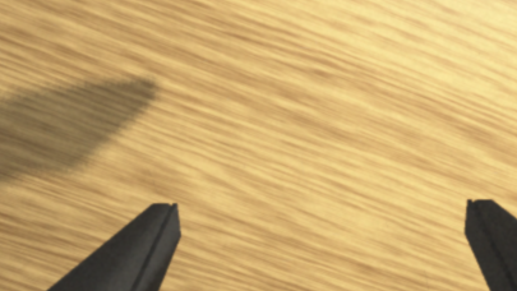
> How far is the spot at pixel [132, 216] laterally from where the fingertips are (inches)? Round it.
6 to the left
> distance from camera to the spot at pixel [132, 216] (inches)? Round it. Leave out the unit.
18
